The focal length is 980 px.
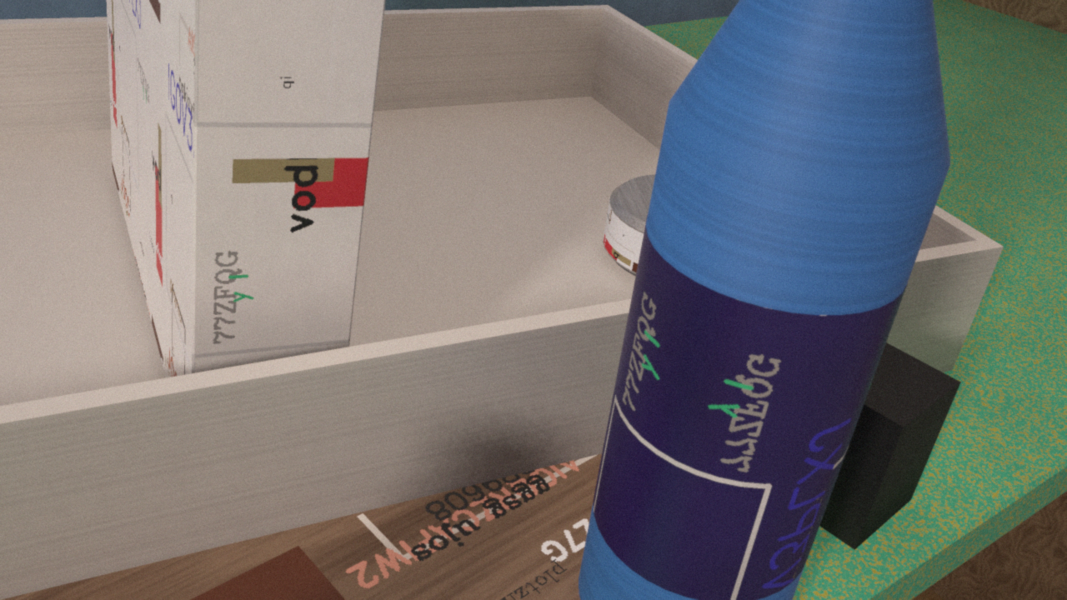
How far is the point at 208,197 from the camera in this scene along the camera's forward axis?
323mm

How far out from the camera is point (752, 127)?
23.8 cm

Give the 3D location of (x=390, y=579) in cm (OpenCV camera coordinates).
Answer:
(-5.2, 10.2, 35.6)

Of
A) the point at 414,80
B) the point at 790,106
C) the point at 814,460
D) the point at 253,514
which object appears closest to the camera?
the point at 790,106

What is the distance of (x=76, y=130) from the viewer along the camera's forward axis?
64.1 centimetres

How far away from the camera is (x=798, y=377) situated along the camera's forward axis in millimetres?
264

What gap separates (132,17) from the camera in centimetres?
43.7

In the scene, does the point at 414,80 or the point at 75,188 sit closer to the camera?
the point at 75,188

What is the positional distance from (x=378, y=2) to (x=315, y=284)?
105 mm

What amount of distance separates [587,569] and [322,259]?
14.6 centimetres

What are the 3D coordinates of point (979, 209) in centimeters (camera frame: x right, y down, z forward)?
(31.9, -6.5, 69.9)

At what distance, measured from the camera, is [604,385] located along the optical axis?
405 mm

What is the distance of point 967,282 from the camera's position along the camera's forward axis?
0.48 meters

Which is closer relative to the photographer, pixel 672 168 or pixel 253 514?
pixel 672 168

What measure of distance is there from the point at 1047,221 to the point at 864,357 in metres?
0.51

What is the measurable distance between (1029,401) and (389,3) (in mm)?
625

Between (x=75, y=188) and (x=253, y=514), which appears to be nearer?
(x=253, y=514)

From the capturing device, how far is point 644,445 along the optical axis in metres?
0.30

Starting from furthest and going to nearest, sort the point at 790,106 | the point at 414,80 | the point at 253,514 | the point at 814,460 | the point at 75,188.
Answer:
the point at 414,80 → the point at 75,188 → the point at 253,514 → the point at 814,460 → the point at 790,106

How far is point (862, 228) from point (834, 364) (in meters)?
0.04

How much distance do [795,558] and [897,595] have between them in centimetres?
11.2

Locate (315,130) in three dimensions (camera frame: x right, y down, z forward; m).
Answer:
(-0.073, -0.057, 0.327)

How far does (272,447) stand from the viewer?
347 mm
